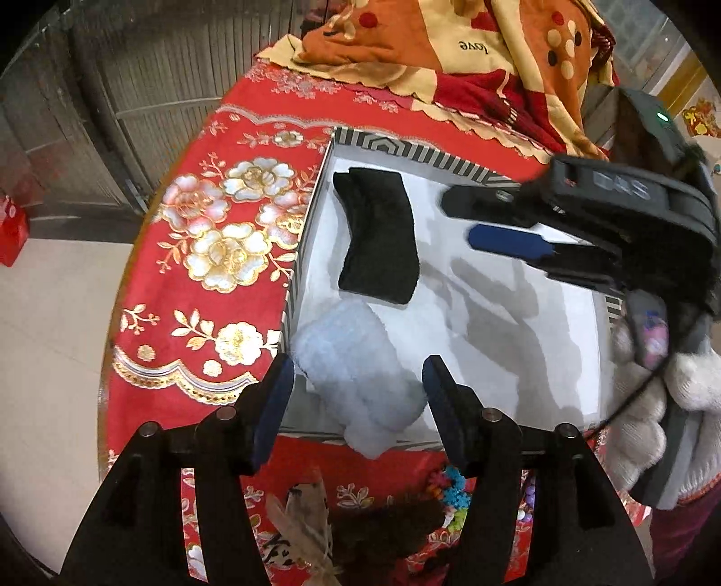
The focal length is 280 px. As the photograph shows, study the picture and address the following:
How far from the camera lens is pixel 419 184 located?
0.784 feet

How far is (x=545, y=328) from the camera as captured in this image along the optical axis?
8.43 inches

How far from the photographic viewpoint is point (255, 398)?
0.282 ft

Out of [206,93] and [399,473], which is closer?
[399,473]

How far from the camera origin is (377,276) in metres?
0.167

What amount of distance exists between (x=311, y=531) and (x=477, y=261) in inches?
9.18

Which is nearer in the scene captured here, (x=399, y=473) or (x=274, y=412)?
(x=274, y=412)

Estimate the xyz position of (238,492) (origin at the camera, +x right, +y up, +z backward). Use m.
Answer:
(-0.028, -0.047, -0.049)

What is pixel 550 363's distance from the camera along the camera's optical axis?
20.3 centimetres

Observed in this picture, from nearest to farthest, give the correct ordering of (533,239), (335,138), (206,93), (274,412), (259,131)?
(274,412)
(533,239)
(335,138)
(259,131)
(206,93)

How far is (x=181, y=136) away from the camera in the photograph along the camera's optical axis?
0.668 meters

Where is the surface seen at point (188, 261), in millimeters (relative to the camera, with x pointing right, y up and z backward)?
(-122, 24, -174)

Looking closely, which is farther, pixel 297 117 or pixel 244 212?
pixel 297 117

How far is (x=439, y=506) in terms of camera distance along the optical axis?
0.134 m

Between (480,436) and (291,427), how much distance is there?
0.389ft

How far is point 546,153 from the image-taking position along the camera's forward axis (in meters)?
0.342

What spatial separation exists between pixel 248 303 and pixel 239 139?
6.68 inches

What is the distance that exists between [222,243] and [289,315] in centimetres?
8.6

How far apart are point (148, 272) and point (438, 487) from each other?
0.249m

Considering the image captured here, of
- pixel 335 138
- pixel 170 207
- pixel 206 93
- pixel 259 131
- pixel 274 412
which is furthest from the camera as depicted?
pixel 206 93

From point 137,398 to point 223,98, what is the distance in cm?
31.0

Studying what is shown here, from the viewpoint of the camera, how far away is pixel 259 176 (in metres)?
0.215

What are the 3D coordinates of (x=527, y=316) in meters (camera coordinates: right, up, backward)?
(0.153, -0.019, -0.214)
